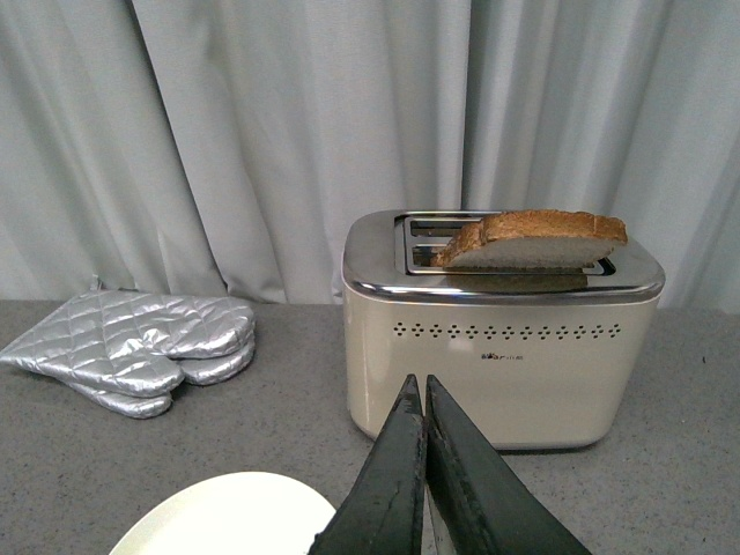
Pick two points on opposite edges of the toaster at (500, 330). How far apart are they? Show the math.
True size ≈ 23.4 cm
Edge pixels: (343, 316), (641, 343)
Size in the image = √((641 - 343)² + (343 - 316)²) = 299 px
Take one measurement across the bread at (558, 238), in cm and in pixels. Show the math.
True size ≈ 10.6 cm
Edge pixels: (452, 238), (627, 238)
Size in the image = 627 - 452 = 175 px
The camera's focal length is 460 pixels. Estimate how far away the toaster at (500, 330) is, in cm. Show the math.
Depth = focal length · true size / size in the image = 460 · 23.4 / 299 = 36.0 cm
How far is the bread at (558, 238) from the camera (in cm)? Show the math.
Depth = focal length · true size / size in the image = 460 · 10.6 / 175 = 27.9 cm
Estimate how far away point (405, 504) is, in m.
0.064
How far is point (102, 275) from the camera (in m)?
0.632
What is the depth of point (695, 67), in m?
0.498
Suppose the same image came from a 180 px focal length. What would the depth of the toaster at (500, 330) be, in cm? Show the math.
Depth = focal length · true size / size in the image = 180 · 23.4 / 299 = 14.1 cm
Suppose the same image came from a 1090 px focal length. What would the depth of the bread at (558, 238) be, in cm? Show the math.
Depth = focal length · true size / size in the image = 1090 · 10.6 / 175 = 66.0 cm
